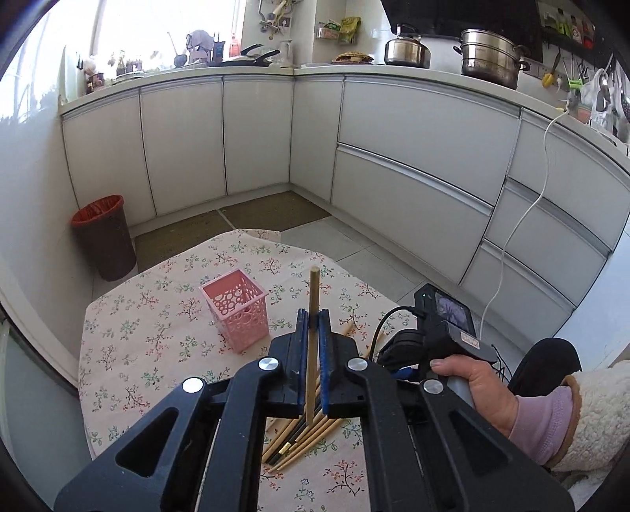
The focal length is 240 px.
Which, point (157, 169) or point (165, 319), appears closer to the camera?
point (165, 319)

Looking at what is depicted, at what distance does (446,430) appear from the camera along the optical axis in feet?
0.142

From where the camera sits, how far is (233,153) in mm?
1126

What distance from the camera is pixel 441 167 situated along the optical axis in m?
0.692

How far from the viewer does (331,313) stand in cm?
44.3

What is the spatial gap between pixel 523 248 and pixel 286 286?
702 mm

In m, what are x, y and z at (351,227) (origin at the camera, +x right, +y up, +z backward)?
(0.182, 0.157, -1.216)

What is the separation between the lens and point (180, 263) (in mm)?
496

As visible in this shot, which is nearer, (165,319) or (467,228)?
(165,319)

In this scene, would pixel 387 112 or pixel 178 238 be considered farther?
pixel 178 238

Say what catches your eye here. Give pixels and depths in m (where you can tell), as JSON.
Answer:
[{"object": "red liner", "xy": [101, 209]}, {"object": "pink perforated holder", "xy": [236, 309], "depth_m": 0.303}, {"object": "white cable", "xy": [547, 167]}, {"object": "wooden chopstick", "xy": [314, 292]}]

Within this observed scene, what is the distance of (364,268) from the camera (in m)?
0.973

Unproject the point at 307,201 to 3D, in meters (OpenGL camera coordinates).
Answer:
(-0.048, 0.336, -1.421)

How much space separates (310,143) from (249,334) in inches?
43.03

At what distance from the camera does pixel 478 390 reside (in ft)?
0.487

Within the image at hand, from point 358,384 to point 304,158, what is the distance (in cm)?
132.8

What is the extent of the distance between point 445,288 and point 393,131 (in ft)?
2.114

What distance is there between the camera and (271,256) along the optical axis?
1.842 feet
